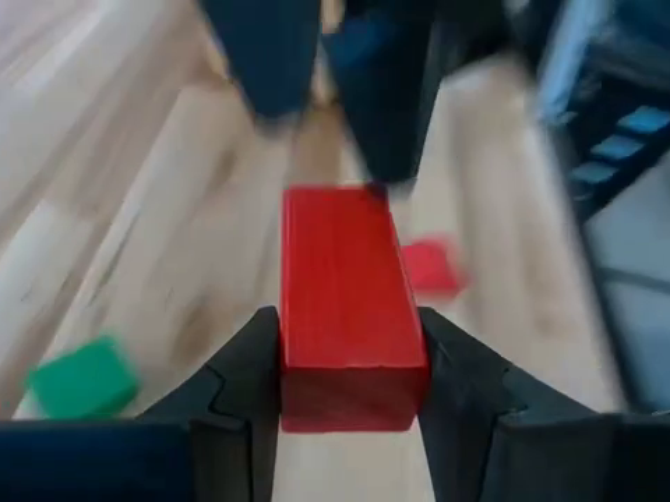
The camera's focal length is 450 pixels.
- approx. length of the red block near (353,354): 2.4 in
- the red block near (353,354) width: 1.1 in
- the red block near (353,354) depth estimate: 3.4 in
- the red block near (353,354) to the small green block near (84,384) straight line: 5.9 in
